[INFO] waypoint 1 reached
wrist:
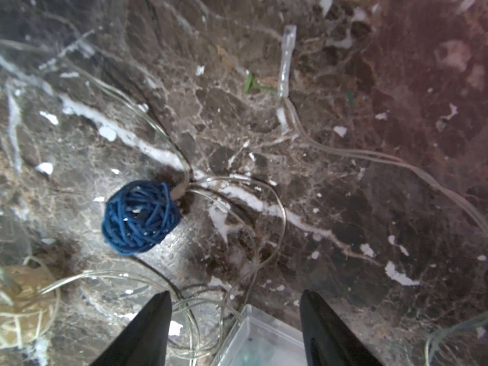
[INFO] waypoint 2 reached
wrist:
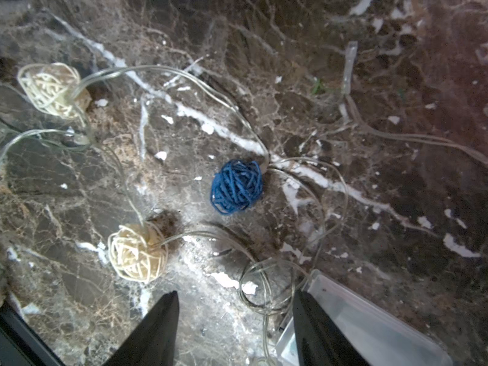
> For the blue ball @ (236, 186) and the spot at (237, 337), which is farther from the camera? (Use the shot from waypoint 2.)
The spot at (237, 337).
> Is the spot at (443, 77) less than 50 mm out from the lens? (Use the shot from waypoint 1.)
No.
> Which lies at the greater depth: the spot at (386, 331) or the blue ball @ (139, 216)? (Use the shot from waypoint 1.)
The spot at (386, 331).
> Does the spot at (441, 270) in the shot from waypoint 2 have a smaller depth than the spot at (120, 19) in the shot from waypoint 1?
No.
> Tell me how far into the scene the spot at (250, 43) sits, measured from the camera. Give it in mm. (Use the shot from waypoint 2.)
130 mm.
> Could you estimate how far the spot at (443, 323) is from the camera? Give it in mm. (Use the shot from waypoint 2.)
128 mm.
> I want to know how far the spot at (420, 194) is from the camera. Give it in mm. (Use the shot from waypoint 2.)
126 mm.
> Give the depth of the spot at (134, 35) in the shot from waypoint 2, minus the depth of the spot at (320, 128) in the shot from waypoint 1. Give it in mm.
33 mm.
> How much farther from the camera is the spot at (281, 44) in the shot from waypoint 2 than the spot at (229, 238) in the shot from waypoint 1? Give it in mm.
24 mm.
